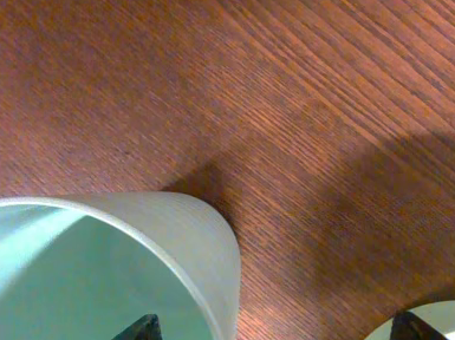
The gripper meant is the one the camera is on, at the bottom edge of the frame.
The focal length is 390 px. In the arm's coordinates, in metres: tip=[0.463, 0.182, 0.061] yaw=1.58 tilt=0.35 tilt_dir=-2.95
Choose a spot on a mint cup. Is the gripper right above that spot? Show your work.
Mint cup: pixel (37, 272)
Going straight down, the gripper lands at: (290, 258)
Gap right in the image ≈ -0.081 m
Gap up in the image ≈ 0.005 m, after correcting for the viewing angle (in raw pixels, the point is below the landing spot)
Image right, in the arm's axes = (cos(yaw), sin(yaw)) = (cos(1.58), sin(1.58)) = (-0.009, 1.000)
Image up, in the arm's axes = (-sin(yaw), cos(yaw)) = (-1.000, -0.009)
Move = gap right × image right + gap up × image up = -0.081 × (-0.009, 1.000) + 0.005 × (-1.000, -0.009) = (-0.004, -0.081) m
Target = tip + move = (0.463, 0.182) + (-0.004, -0.081) = (0.459, 0.101) m
Distance to move = √((-0.004)² + (-0.081)²) = 0.081 m
Lined up (within 0.02 m)? 0.081 ≥ 0.02, so no
